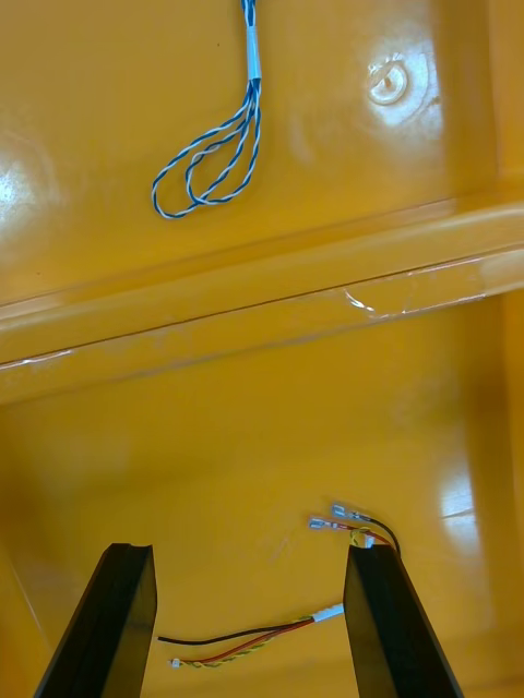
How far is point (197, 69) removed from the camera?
19.1cm

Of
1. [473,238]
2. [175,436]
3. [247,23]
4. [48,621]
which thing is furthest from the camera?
[48,621]

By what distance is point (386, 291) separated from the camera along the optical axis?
0.15 meters

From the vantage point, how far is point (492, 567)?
0.853 feet

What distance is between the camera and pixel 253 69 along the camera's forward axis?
0.18 metres

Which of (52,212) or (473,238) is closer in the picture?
(473,238)

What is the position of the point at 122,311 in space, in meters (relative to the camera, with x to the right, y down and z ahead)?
(-0.047, -0.013, 0.154)

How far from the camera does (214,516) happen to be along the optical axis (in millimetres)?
249

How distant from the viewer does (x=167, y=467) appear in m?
0.24

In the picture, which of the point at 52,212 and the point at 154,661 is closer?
the point at 52,212

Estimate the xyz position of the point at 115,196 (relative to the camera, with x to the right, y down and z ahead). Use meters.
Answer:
(-0.066, -0.073, 0.205)

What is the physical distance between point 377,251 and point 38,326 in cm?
12.4

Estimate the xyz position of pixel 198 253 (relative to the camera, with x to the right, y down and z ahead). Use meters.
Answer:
(-0.027, -0.047, 0.211)

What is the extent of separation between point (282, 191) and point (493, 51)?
0.360ft

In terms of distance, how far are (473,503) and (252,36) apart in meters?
0.27

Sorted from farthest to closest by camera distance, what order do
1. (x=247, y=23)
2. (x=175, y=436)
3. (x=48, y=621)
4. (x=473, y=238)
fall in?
(x=48, y=621)
(x=175, y=436)
(x=247, y=23)
(x=473, y=238)

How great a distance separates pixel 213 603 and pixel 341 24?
317 millimetres

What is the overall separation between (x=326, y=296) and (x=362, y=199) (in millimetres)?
79

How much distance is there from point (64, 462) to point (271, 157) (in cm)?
19.6

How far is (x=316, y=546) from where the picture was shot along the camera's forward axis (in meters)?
0.26

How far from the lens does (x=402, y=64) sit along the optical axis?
0.625 ft

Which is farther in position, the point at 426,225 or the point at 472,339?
the point at 472,339

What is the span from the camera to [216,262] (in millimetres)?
192
